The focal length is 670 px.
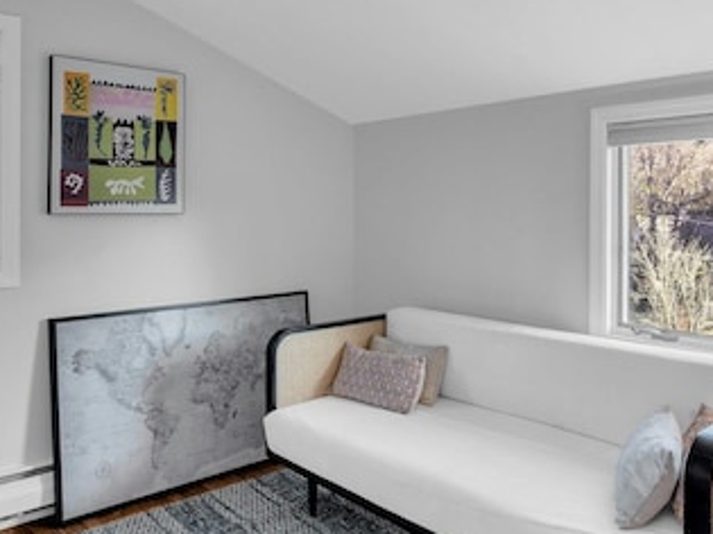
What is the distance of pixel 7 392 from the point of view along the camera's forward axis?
10.00ft

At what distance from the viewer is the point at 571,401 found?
261 cm

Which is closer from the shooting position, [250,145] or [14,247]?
[14,247]

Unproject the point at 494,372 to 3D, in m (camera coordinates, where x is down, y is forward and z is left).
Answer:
(0.46, 2.93, -0.62)

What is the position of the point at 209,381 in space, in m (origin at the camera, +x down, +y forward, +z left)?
(0.56, 3.48, 0.72)

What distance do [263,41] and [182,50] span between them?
1.37 feet

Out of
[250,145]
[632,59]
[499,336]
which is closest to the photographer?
[632,59]

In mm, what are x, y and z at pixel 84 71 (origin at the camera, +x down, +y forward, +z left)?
(-890, 3070, 1207)

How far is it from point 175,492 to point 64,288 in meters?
1.10

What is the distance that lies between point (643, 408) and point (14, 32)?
2.95 m

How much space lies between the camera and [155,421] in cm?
333

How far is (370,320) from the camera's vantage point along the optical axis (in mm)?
3443

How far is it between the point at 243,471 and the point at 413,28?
7.78 feet

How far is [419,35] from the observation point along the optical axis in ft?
9.05

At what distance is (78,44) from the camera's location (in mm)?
3068

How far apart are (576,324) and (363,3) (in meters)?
1.65

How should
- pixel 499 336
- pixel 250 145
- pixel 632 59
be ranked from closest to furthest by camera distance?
pixel 632 59 < pixel 499 336 < pixel 250 145

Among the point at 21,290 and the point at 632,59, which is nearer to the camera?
the point at 632,59

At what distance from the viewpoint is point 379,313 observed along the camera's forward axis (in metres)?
3.96

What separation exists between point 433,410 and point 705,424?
3.99 feet

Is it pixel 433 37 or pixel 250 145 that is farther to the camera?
pixel 250 145

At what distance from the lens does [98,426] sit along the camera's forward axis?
3177mm

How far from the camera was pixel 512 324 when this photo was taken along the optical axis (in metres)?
3.11
